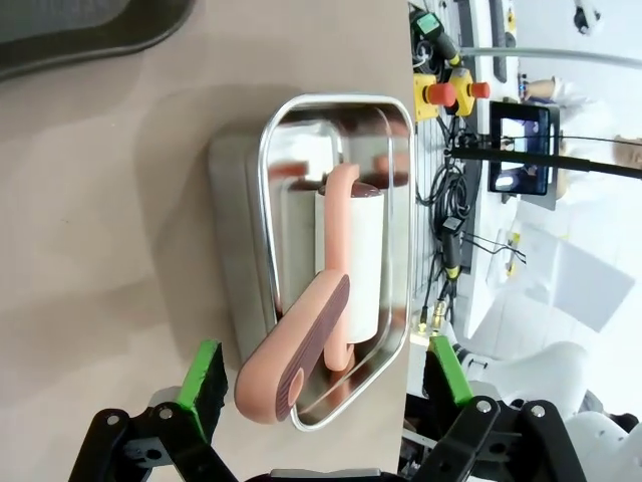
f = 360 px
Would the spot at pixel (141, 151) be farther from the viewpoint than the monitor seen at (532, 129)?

no

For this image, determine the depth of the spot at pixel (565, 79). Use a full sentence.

From where the picture was taken, the spot at pixel (565, 79) is about 54.9 inches away.

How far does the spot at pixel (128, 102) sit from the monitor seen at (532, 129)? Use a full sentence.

A straight line from the monitor seen at (532, 129) to the spot at pixel (128, 102) would be 37.9 inches long.

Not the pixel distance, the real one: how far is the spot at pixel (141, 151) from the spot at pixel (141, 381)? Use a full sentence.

The segment joining the spot at pixel (141, 151) and the spot at pixel (141, 381) has a length of 4.6 inches.

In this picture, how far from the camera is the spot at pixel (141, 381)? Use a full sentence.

In this image, the depth of the spot at pixel (141, 381) is roughly 6.6 inches.

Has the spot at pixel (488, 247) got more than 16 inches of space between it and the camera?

yes

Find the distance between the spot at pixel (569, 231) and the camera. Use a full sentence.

The range from the camera to the spot at pixel (569, 231) is 65.8 inches.

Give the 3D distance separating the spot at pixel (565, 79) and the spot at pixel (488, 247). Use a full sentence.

Between the spot at pixel (565, 79) and the spot at pixel (488, 247), the distance is 46.6 inches.

